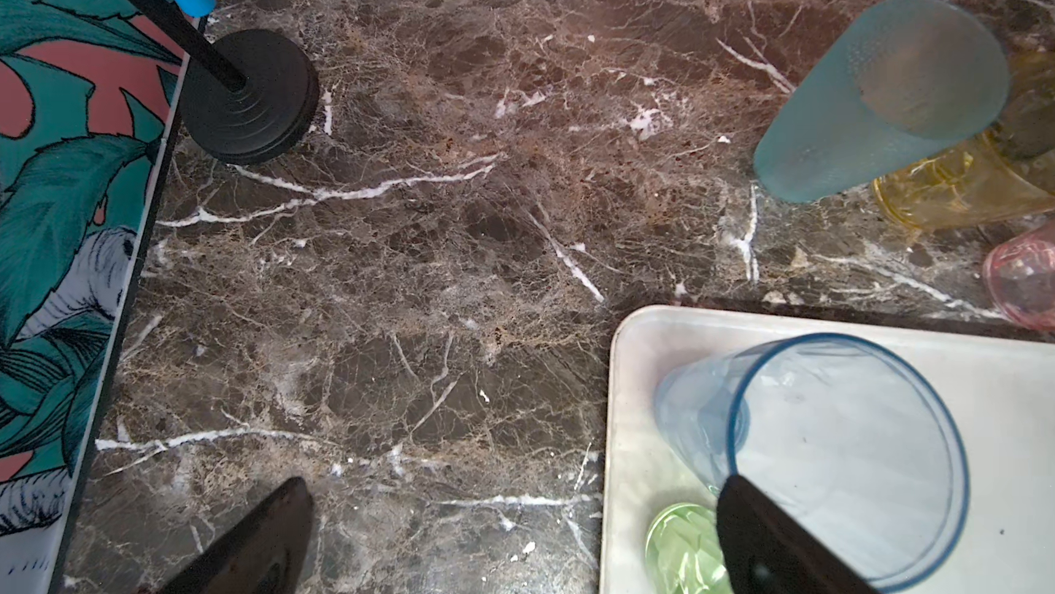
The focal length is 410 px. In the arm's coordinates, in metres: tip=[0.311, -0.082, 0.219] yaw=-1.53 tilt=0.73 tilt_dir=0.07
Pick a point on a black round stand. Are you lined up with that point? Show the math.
Black round stand: pixel (246, 125)
Going straight down, the gripper lands at: (521, 419)
Offset right in the image: about -0.218 m
Offset up in the image: about 0.213 m
Image right, in the arm's axes = (cos(yaw), sin(yaw)) = (cos(-1.53), sin(-1.53)) = (0.041, -0.999)
Image up, in the arm's axes = (-sin(yaw), cos(yaw)) = (0.999, 0.041)
Move = offset right * image right + offset up * image up = -0.218 * (0.041, -0.999) + 0.213 * (0.999, 0.041) = (0.204, 0.227) m
New position = tip + move = (0.311, -0.082) + (0.204, 0.227) = (0.515, 0.145) m
Distance to move = sqrt(0.204^2 + 0.227^2) = 0.305 m
Lined up (within 0.02 m)? 0.305 >= 0.02, so no
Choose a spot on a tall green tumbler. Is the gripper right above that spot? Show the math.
Tall green tumbler: pixel (904, 88)
Going straight down, the gripper lands at: (521, 419)
Offset right in the image: about 0.197 m
Offset up in the image: about 0.156 m
Image right, in the arm's axes = (cos(yaw), sin(yaw)) = (cos(-1.53), sin(-1.53)) = (0.041, -0.999)
Image up, in the arm's axes = (-sin(yaw), cos(yaw)) = (0.999, 0.041)
Move = offset right * image right + offset up * image up = 0.197 * (0.041, -0.999) + 0.156 * (0.999, 0.041) = (0.164, -0.190) m
New position = tip + move = (0.311, -0.082) + (0.164, -0.190) = (0.475, -0.272) m
Distance to move = sqrt(0.164^2 + (-0.190)^2) = 0.251 m
Lined up (within 0.02 m)? 0.251 >= 0.02, so no
